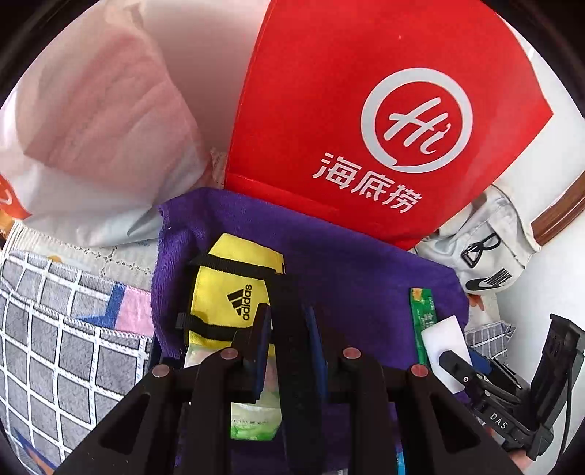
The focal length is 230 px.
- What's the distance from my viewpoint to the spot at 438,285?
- Roughly 25.4 cm
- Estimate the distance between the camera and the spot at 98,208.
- Roughly 10.2 cm
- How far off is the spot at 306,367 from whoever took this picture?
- Roughly 10.0 cm
